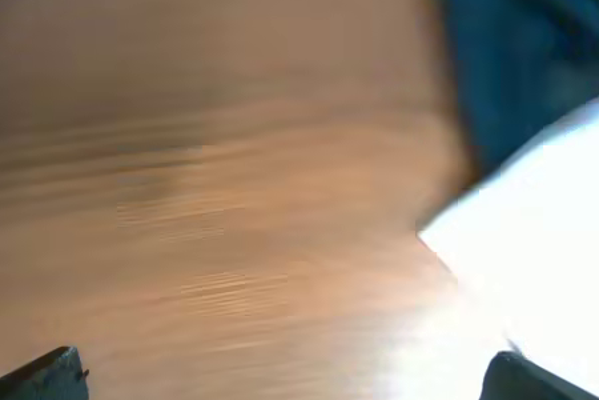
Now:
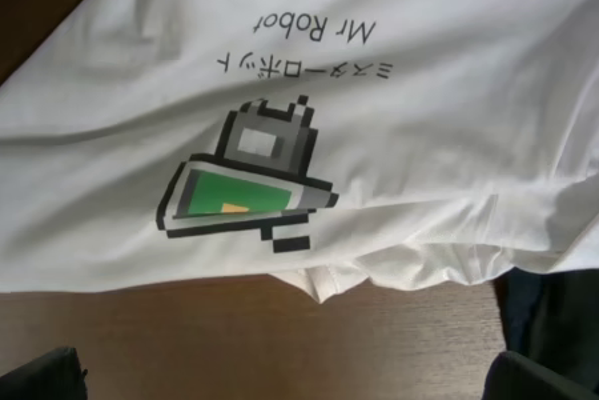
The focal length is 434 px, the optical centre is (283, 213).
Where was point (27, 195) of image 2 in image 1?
out of view
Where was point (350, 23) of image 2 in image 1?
out of view
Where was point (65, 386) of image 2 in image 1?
on the gripper
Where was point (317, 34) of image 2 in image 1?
out of view
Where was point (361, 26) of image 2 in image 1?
out of view
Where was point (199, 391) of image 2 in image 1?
out of view
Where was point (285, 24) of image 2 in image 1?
out of view
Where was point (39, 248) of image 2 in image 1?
out of view
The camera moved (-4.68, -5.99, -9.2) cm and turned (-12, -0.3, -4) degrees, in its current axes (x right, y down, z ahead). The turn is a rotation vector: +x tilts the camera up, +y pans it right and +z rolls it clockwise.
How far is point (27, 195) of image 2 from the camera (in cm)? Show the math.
Match in image 1: out of view, so can't triangulate
Depth by eye ≈ 31.9 cm
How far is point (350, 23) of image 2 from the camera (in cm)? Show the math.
Match in image 1: out of view, so can't triangulate
Depth by eye ≈ 27.8 cm
